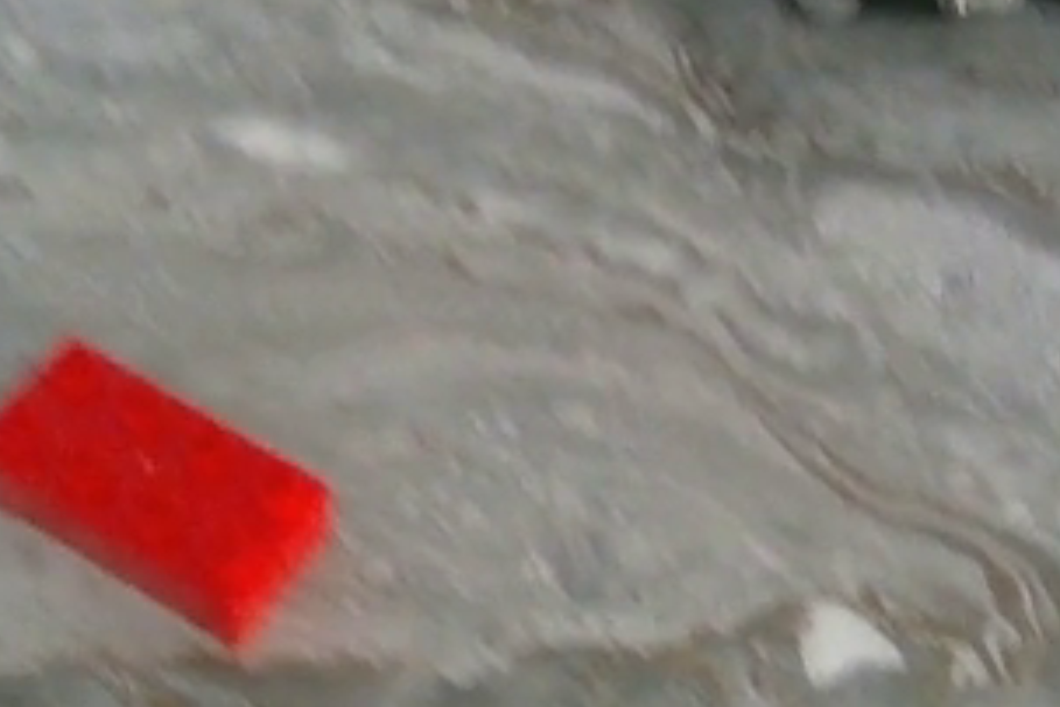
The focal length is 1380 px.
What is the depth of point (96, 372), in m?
0.266
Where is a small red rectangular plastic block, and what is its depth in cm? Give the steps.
Location: (155, 488)
Edges: (3, 398), (300, 577)
Span in the image = √((300 − 3)² + (577 − 398)²) = 347 px
Actual span ≈ 6.5 cm
Distance from the camera = focal length × actual span ÷ span in the image = 1380 × 6.5 ÷ 347 = 25.9 cm
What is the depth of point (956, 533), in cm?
30.6
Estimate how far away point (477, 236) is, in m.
0.333
